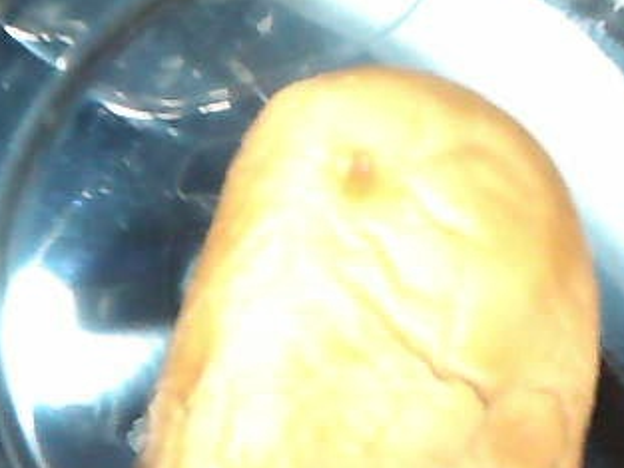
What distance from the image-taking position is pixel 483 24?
0.529ft

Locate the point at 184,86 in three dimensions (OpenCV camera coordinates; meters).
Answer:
(-0.022, -0.026, 0.156)

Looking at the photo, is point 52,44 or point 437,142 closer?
point 437,142

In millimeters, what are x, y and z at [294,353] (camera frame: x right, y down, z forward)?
(-2, 13, 96)

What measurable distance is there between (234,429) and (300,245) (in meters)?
0.02

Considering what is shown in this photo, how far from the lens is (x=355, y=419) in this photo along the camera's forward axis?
0.09m

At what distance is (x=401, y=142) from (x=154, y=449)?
45 millimetres

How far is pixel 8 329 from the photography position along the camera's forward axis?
15.5 cm

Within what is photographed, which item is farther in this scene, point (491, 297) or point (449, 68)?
point (449, 68)

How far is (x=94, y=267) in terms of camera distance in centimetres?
15.6

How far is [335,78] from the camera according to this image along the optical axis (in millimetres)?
108

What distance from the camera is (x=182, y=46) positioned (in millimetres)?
155

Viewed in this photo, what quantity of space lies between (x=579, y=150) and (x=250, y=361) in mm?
93

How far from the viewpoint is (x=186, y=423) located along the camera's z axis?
99mm

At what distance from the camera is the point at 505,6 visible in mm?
161

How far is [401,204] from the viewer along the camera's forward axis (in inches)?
3.94

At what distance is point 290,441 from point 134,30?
3.35 inches

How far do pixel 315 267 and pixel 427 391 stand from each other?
0.057 ft

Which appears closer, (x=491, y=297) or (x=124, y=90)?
(x=491, y=297)

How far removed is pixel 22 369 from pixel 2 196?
3.1 cm

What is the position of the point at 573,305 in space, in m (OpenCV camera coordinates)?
(0.029, 0.008, 0.103)
